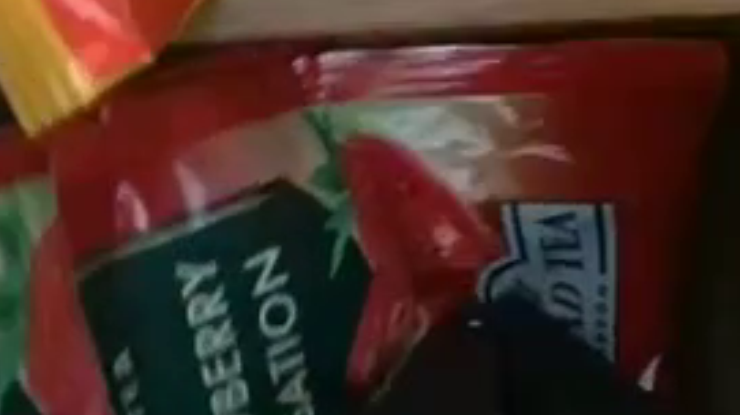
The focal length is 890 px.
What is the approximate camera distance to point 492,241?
0.334 ft

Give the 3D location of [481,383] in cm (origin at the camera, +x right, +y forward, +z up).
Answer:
(1.0, 8.1, -1.6)

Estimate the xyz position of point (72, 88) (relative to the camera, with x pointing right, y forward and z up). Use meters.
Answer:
(-0.023, 0.070, 0.009)

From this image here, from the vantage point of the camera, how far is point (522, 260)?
10.2 cm

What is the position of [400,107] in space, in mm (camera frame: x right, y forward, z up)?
(3, 94, 11)

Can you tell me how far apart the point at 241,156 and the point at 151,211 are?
0.011 m

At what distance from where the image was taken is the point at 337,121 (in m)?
0.096

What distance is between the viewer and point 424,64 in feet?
0.299

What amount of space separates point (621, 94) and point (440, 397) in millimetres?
37

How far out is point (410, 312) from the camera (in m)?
0.106

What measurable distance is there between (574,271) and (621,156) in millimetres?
15

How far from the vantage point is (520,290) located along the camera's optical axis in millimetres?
104

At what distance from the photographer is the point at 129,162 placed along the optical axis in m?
0.088

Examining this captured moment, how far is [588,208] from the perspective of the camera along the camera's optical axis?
0.098m

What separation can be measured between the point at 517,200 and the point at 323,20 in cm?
3.4

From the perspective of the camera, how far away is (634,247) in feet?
0.326
